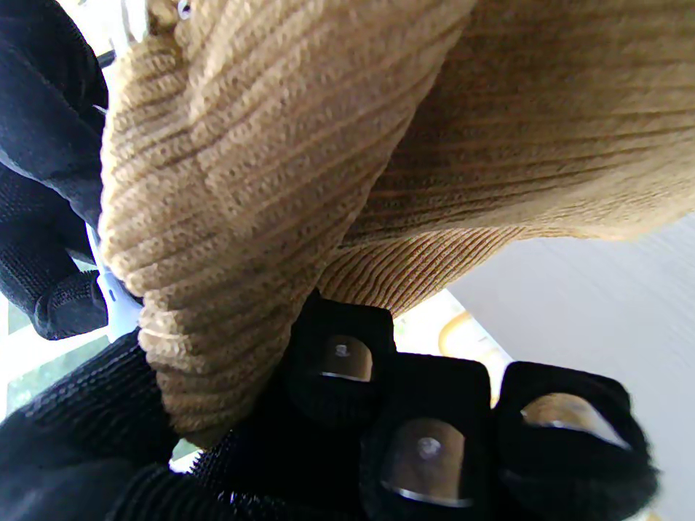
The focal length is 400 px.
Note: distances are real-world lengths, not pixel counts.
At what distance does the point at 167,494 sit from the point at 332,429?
0.123 feet

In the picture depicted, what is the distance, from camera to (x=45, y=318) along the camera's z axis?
0.134 metres

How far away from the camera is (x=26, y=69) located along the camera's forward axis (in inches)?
4.20

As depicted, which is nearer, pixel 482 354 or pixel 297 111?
pixel 297 111

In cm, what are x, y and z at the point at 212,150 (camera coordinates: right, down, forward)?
(-2.6, -2.1, 7.6)

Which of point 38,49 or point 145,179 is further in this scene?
point 38,49

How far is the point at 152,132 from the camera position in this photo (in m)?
0.076

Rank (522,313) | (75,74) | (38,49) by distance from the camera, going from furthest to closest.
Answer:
(522,313)
(75,74)
(38,49)

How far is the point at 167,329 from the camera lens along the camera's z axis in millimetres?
85

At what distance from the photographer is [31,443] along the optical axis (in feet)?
0.239

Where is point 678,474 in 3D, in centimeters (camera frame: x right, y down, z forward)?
(27.3, 17.7, 33.4)

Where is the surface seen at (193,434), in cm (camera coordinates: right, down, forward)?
(-3.6, 4.1, 9.0)

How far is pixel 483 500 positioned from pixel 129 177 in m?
0.092

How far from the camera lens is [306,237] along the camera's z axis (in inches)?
3.45

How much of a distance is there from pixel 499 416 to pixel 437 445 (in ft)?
0.051

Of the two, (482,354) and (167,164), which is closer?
(167,164)

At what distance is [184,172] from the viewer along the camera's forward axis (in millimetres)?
77

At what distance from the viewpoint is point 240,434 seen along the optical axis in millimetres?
95

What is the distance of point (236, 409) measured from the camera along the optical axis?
3.69 inches

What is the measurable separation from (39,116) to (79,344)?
521 millimetres

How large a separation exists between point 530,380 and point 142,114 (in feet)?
0.323

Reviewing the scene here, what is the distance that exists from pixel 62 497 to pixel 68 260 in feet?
0.327

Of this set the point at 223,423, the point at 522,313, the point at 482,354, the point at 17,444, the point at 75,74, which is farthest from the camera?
the point at 482,354
